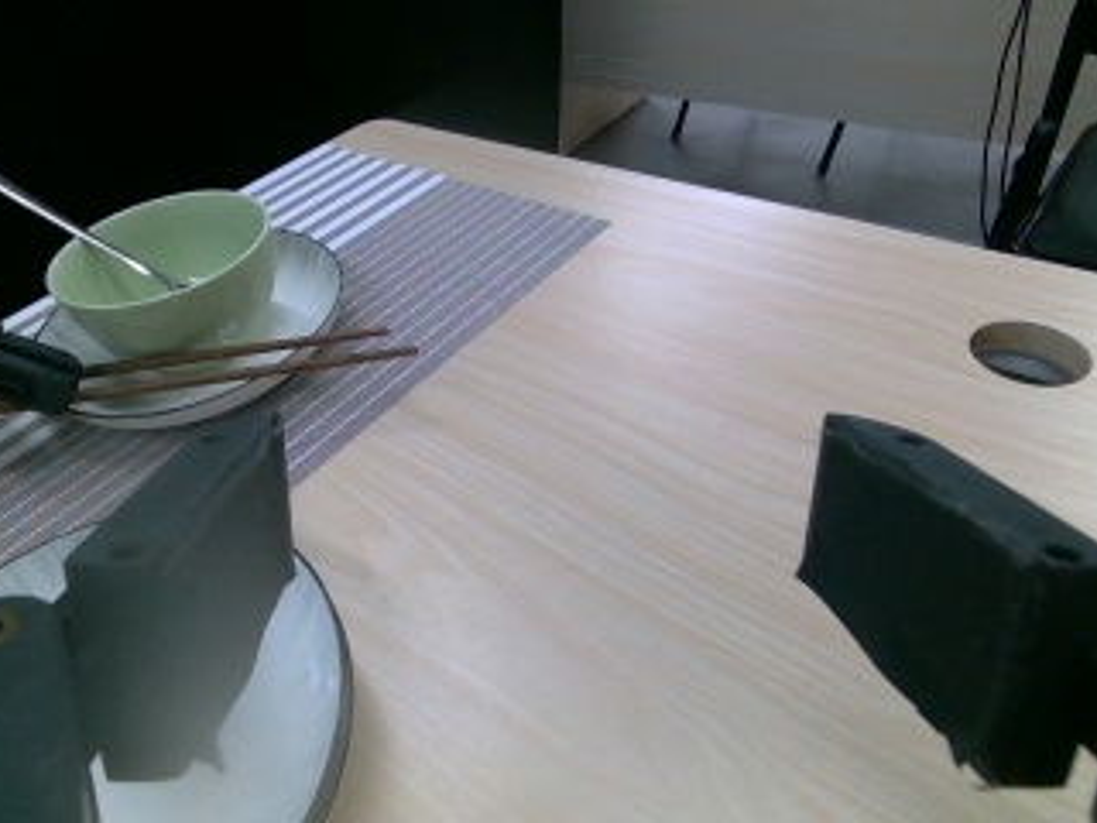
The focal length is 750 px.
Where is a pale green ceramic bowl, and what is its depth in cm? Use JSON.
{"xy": [197, 231], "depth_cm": 44.8}
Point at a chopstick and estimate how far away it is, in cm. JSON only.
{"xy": [378, 354], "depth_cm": 42.0}
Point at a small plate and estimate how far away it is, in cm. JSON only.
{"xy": [310, 265], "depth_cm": 46.2}
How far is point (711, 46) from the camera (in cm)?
155.6
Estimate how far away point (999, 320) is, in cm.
37.6
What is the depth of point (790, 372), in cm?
37.1
